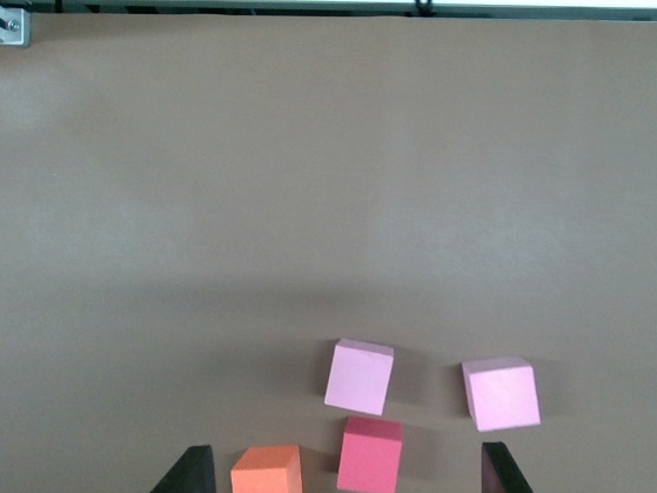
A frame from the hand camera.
**Question:** Trimming one side off the image so that the small matte light pink cube @ column 500, row 385 stays in, which side goes, the left or right?
**Answer:** Left.

**Question:** From the wrist camera's view, on which side of the gripper, right or left, could another object sit while sharing the orange block @ column 267, row 482's side?
**Answer:** Left.

**Question:** If y coordinates were measured upward from the bottom edge of the photo, which of the orange block @ column 267, row 482 or the light pink block @ column 361, row 365 would have the larger y?
**Answer:** The light pink block.

**Question:** A lid slides in horizontally and hides the light pink block @ column 361, row 365 only after hiding the small matte light pink cube @ column 500, row 385. From which side of the image does it enter: right or left?
**Answer:** Right.

